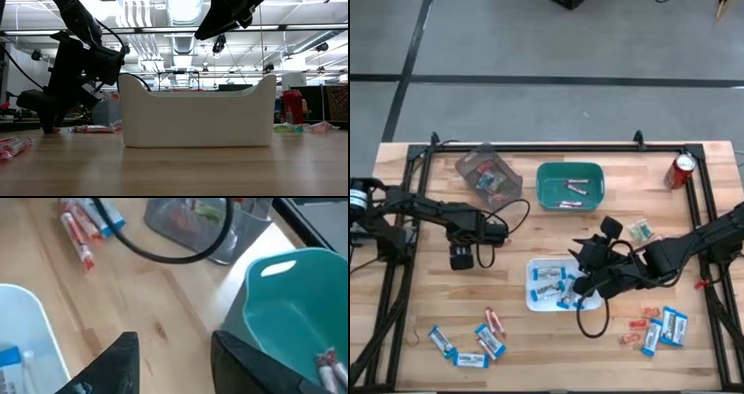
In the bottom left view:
measured distance pixel [320, 331] to the teal bin located at [285, 314]:
4 cm
camera depth of the teal bin located at [285, 314]:
41 cm
estimated depth of pixel [205, 273]:
41 cm
pixel [56, 237] distance from viewpoint:
37 cm
nearest pick (pixel [22, 298], pixel [320, 331]):
pixel [22, 298]
